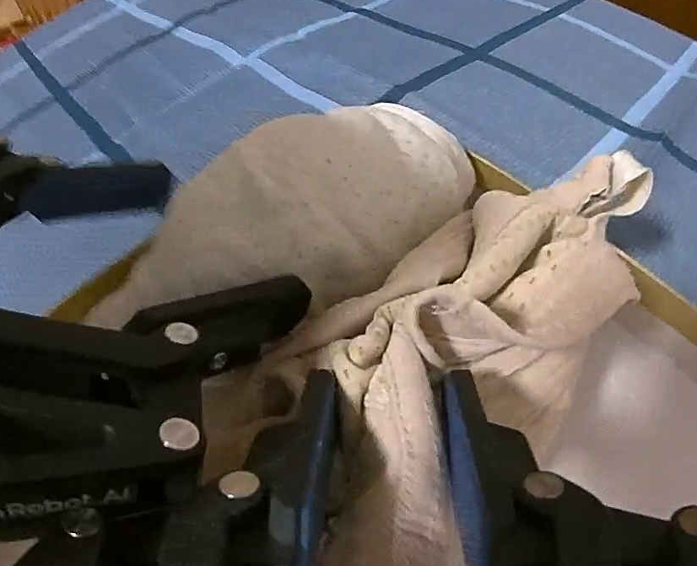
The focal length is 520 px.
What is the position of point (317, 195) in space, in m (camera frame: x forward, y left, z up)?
(0.149, 0.009, 0.025)

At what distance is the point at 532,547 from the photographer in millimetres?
67

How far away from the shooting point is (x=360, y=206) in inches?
6.00

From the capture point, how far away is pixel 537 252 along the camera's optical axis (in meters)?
0.14

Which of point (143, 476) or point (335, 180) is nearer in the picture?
point (143, 476)

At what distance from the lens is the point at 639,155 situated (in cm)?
23.6

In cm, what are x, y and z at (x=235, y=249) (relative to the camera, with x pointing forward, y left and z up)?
(14.3, 3.2, 0.9)

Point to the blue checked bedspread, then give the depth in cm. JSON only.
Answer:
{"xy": [380, 26], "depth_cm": 32.7}

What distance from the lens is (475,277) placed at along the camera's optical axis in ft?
0.42

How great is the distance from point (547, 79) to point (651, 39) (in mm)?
130

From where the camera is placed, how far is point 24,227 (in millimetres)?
244

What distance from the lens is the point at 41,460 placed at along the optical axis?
6.9cm

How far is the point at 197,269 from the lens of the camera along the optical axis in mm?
145

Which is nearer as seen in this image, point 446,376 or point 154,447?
point 154,447

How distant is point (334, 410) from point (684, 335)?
13.5 centimetres

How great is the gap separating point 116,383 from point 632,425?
0.508ft

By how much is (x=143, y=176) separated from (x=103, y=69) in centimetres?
23.5
